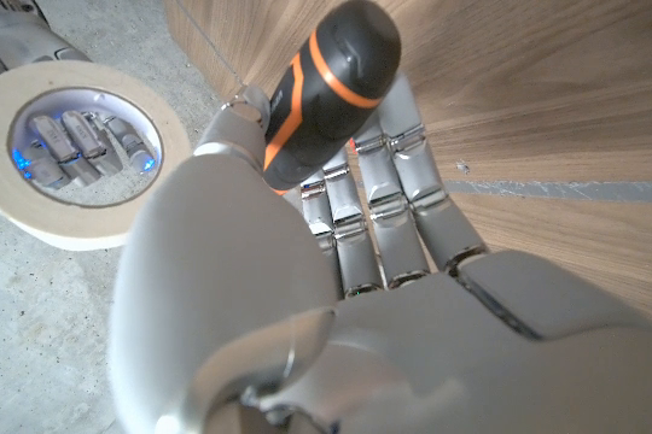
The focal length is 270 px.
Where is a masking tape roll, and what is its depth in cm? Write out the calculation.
Pixel: (74, 227)
Edge pixels: (10, 220), (121, 72)
Span in pixels = sqrt((121 - 10)^2 + (220 - 72)^2) = 185 px
Actual span ≈ 11.1 cm
Distance = focal length * actual span / span in pixels = 270 * 11.1 / 185 = 16.2 cm
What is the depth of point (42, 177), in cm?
16.9
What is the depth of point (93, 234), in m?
0.155
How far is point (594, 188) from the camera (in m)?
0.205
